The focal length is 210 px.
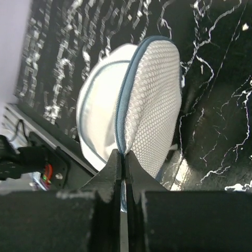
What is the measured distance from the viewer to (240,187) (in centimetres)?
23.7

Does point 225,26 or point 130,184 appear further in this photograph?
point 225,26

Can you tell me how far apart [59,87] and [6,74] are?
0.28 metres

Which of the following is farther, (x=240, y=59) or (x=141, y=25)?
(x=141, y=25)

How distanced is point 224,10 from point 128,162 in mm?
247

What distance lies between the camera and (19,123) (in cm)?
61.9

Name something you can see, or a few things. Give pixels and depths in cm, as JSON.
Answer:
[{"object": "laundry bag", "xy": [153, 105], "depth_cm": 15.6}]

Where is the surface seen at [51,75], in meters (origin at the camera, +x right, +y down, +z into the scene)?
(-0.187, -0.125, 0.514)

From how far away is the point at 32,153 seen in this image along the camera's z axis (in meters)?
0.46

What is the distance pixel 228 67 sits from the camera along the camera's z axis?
0.25 m

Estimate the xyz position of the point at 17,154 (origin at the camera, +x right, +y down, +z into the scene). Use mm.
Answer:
(-224, 60, 422)

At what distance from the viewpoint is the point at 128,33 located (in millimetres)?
354

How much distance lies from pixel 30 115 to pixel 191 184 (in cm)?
48.1

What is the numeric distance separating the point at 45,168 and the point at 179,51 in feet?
1.29

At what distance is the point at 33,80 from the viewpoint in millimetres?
574

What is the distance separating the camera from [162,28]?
0.31 meters

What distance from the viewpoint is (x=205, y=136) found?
0.27 meters

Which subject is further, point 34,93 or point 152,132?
point 34,93
